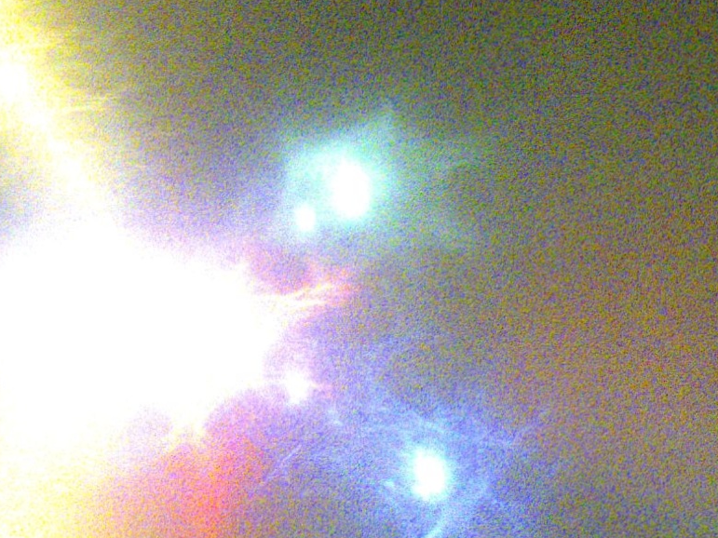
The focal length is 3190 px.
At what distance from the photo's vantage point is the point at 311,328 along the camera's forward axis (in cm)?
3651

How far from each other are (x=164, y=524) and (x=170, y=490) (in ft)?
1.33

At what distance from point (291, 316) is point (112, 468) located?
267 cm

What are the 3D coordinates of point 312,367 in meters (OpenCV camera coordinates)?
(-0.54, 1.12, 36.48)

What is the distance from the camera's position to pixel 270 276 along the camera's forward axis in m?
36.5

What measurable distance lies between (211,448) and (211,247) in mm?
2284

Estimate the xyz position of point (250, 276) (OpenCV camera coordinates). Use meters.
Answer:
(-1.24, 0.09, 36.44)

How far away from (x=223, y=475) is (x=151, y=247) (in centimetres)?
272

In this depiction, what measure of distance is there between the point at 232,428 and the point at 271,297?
1562mm

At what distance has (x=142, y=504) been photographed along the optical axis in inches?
1428

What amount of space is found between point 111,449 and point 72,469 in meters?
0.51

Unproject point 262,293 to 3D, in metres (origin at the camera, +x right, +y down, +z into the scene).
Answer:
(-1.11, 0.28, 36.44)

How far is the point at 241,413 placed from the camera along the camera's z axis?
36.5m

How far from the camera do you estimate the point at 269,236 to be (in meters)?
36.4

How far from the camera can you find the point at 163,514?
1432 inches

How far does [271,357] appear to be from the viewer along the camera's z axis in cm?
3639

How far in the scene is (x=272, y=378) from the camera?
3648cm

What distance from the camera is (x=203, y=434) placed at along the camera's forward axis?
36.4 m
